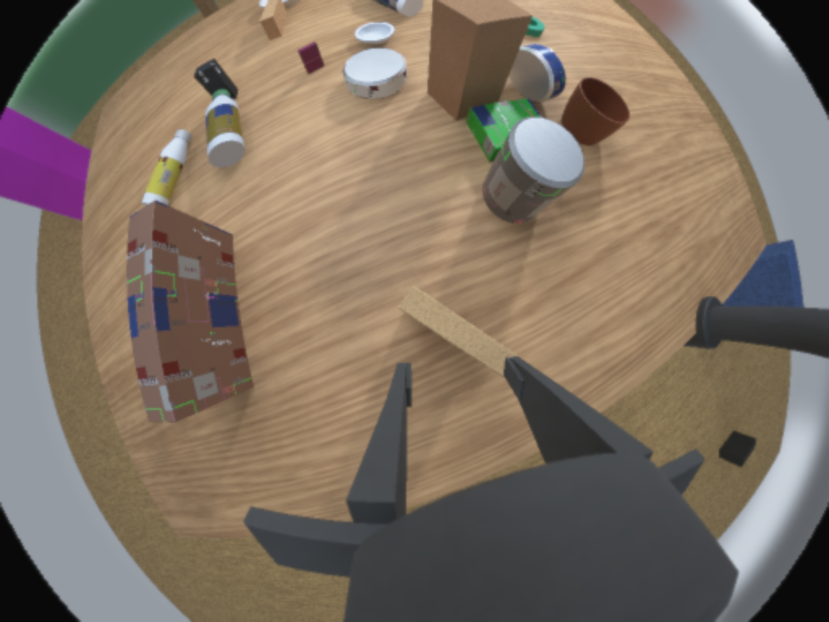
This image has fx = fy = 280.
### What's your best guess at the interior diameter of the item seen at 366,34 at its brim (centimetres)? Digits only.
5.3

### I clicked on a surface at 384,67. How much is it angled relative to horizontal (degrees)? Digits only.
0

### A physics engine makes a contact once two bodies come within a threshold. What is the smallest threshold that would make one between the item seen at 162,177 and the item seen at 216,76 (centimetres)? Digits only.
6.9

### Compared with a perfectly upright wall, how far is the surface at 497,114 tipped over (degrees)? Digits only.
90

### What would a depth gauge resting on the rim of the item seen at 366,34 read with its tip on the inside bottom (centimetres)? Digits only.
1.3

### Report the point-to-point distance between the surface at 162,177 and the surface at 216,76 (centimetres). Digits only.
16.8

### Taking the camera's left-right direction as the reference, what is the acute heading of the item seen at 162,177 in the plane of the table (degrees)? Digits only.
76

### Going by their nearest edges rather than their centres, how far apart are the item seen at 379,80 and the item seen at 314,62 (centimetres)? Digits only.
5.5

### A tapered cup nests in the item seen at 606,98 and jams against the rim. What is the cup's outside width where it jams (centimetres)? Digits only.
7.5

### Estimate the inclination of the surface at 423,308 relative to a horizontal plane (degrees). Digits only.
0

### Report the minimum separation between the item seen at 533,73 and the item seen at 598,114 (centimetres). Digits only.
1.2

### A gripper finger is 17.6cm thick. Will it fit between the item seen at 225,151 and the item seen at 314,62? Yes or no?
No

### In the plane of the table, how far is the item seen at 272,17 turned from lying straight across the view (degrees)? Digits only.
80

